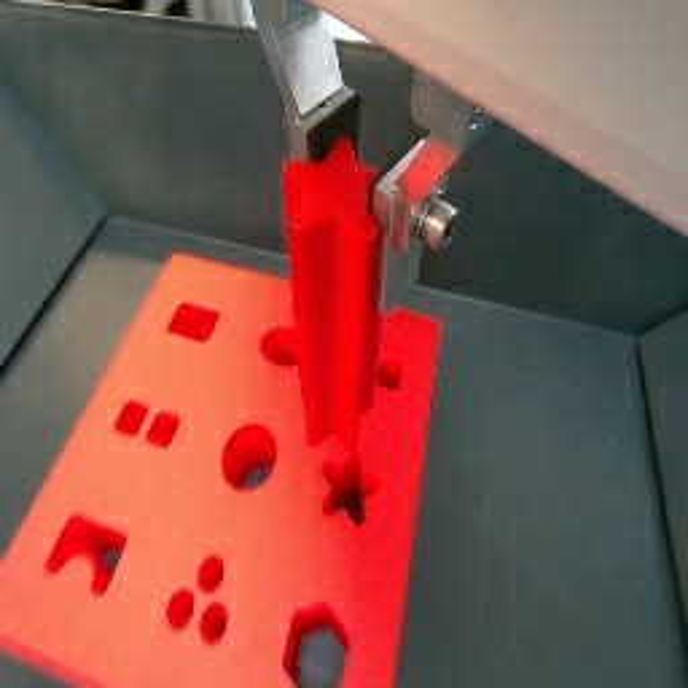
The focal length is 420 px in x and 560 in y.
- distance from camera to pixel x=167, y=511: 25.3cm.
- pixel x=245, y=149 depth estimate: 37.2cm.
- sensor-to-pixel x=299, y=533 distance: 24.6cm.
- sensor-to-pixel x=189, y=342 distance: 31.2cm.
